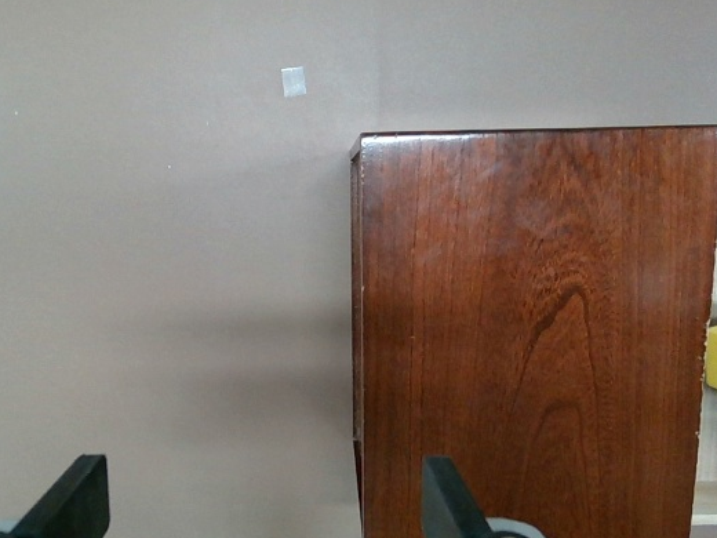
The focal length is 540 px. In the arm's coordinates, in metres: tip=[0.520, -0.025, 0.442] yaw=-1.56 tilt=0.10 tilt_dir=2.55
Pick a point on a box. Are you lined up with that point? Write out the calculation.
Box: at (537, 337)
Where the gripper would land: (313, 252)
Error right in the image ≈ 0.173 m
Error up in the image ≈ -0.034 m
Image right, in the arm's axes = (cos(yaw), sin(yaw)) = (cos(-1.56), sin(-1.56)) = (0.011, -1.000)
Image up, in the arm's axes = (-sin(yaw), cos(yaw)) = (1.000, 0.011)
Move = error right × image right + error up × image up = 0.173 × (0.011, -1.000) + (-0.034) × (1.000, 0.011) = (-0.032, -0.173) m
New position = tip + move = (0.520, -0.025) + (-0.032, -0.173) = (0.488, -0.198) m
Distance to move = √((-0.032)² + (-0.173)²) = 0.176 m
Lined up (within 0.02 m)? 0.176 ≥ 0.02, so no
